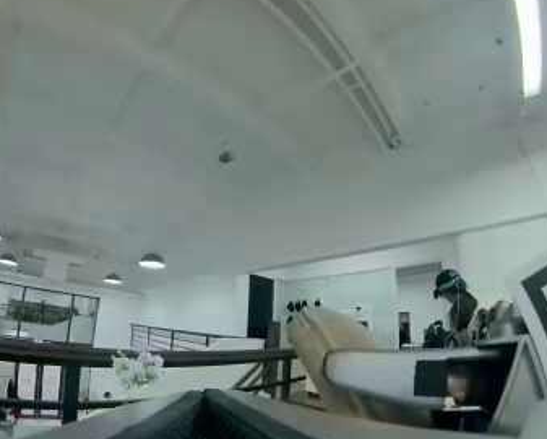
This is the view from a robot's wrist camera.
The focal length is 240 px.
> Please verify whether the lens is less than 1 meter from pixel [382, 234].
No
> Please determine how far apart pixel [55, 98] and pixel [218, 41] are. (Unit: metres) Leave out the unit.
1.91
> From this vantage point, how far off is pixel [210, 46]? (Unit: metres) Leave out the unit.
2.15
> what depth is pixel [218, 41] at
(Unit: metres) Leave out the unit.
2.13
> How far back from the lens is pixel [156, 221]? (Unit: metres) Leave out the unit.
4.49
